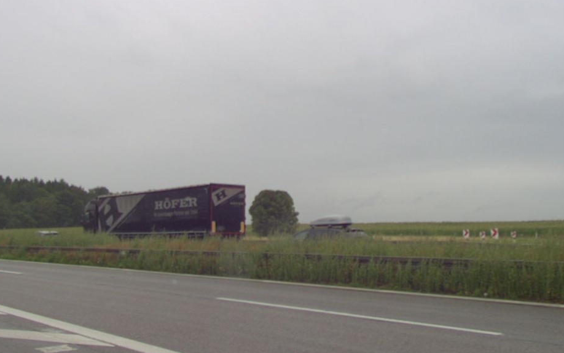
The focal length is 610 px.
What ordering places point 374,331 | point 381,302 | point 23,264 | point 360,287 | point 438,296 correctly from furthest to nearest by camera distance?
point 23,264 > point 360,287 > point 438,296 > point 381,302 > point 374,331

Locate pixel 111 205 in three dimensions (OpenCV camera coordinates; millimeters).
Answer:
(-12075, 1983, 42491)

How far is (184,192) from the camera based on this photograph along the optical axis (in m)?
34.9

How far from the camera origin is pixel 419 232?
17.1m

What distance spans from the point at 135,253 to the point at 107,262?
64.9 inches

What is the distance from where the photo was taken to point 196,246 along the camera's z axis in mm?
22333

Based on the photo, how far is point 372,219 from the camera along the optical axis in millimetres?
21344

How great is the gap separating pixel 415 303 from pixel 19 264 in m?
26.1

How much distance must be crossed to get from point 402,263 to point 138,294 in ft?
20.7

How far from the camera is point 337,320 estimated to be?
935 cm

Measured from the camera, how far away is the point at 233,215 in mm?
32035

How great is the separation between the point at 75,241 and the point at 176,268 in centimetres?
1035

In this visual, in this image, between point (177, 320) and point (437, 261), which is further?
point (437, 261)

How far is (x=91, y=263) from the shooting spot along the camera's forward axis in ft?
85.8

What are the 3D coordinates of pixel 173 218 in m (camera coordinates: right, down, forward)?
(-6.43, 2.38, 35.79)

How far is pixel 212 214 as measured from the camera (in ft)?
109

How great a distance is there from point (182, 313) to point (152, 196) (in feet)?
92.4

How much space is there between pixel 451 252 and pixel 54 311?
8.85m

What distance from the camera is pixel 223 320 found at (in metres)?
9.42

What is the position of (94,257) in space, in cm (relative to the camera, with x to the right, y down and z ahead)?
(-814, 340, 2582)

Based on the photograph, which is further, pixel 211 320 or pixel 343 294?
pixel 343 294

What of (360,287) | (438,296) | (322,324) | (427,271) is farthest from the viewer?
(360,287)

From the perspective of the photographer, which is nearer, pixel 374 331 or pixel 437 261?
pixel 374 331
